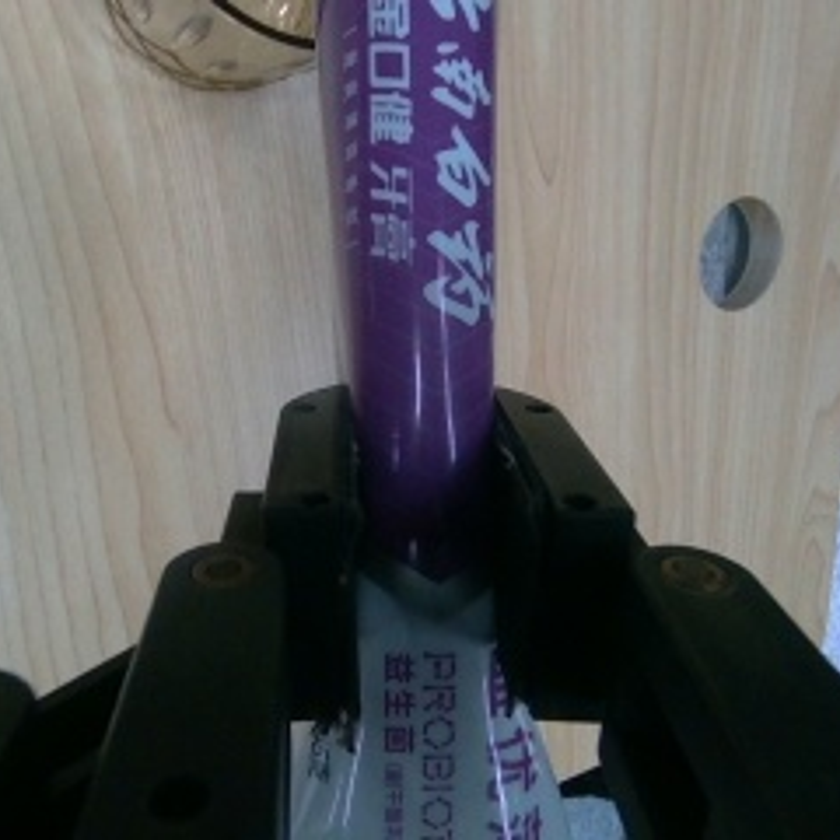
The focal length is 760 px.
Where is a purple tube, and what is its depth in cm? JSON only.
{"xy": [404, 47], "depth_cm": 7.8}
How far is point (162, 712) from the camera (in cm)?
5.5
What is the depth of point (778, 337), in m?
0.363
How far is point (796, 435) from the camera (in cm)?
38.5
